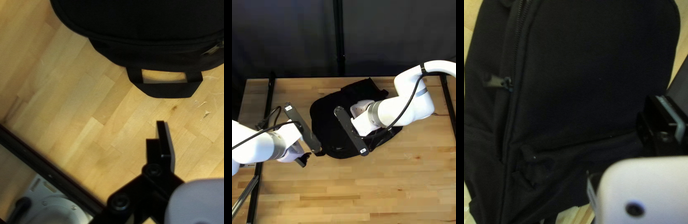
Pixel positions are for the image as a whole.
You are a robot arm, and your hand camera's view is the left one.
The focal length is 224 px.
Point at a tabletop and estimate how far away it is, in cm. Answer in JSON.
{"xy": [75, 101], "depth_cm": 39.8}
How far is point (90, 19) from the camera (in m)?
0.270
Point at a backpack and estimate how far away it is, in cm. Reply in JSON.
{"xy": [159, 21], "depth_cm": 25.2}
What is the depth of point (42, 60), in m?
0.401
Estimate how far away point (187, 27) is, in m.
0.249
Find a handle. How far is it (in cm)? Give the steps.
Pixel: (166, 91)
Opposite edges: (130, 81), (198, 86)
Apparent size = √((198 − 130)² + (86 − 81)²) = 68 px
Real size ≈ 11.2 cm
Depth = focal length × real size ÷ apparent size = 224 × 11.2 ÷ 68 = 36.9 cm
